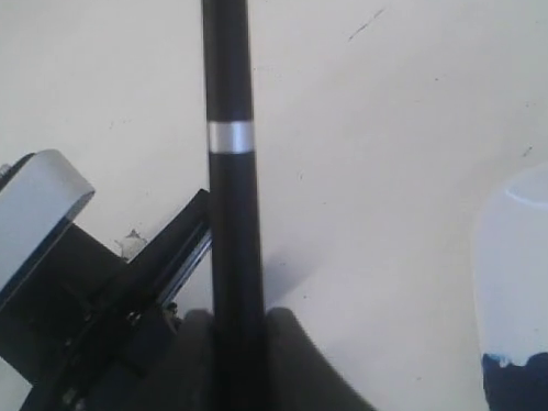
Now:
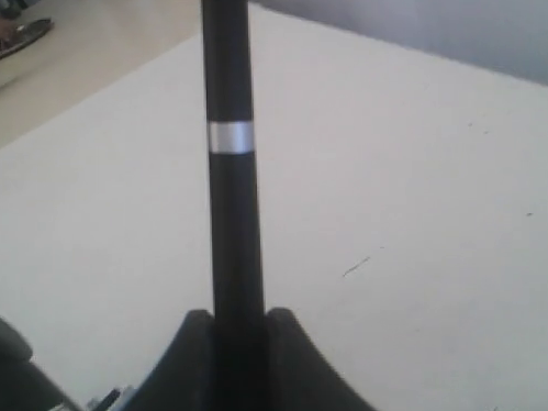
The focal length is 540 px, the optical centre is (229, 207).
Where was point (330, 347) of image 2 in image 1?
[332, 119]
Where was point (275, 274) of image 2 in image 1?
[271, 55]
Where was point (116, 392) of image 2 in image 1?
[33, 155]
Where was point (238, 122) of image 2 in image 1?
moved
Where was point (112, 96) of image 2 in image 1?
out of view
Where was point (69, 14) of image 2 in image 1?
out of view
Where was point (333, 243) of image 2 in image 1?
[338, 6]
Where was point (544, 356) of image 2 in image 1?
out of view
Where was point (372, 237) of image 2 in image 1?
out of view
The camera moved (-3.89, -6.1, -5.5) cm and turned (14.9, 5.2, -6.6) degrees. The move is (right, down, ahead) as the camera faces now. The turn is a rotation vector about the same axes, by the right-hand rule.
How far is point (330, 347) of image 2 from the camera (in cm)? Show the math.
Same point in image 1: (332, 119)
Lens distortion: small
Corrected for the turn = (332, 119) rotated by (-14.9, -5.2, 6.6) degrees = (283, 270)
Parallax in y = 270 - 347 = -77 px
Pixels from centre = 270 - 207 = 63 px
Depth = (focal length * move down - pixels from centre * move ahead) / parallax = (540 * (-6.1) - 63 * (-5.5)) / (-77) = (-3294 - (-346.5)) / (-77) = -2947.5 / (-77) = 38.3 cm
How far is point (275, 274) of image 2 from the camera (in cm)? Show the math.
Same point in image 1: (271, 55)
Lens distortion: small
Corrected for the turn = (271, 55) rotated by (-14.9, -5.2, 6.6) degrees = (230, 202)
Parallax in y = 202 - 274 = -72 px
Pixels from centre = 202 - 207 = -5 px
Depth = (focal length * move down - pixels from centre * move ahead) / parallax = (540 * (-6.1) - (-5) * (-5.5)) / (-72) = (-3294 - 27.5) / (-72) = -3321.5 / (-72) = 46.1 cm
